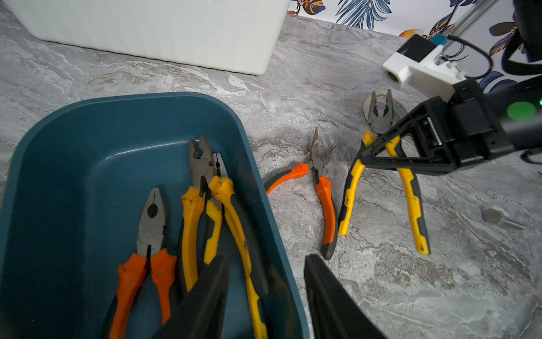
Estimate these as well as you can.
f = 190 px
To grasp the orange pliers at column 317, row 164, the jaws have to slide right.
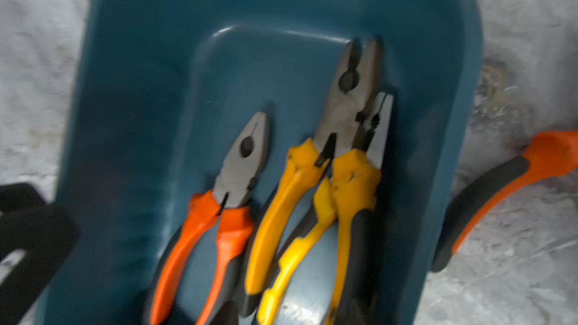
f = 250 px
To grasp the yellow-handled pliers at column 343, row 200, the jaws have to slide right.
